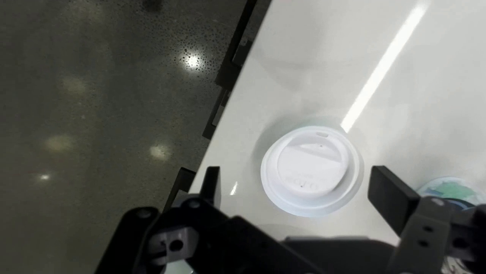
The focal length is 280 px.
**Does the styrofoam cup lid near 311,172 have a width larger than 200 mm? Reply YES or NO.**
NO

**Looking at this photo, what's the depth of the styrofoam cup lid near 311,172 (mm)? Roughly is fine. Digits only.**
270

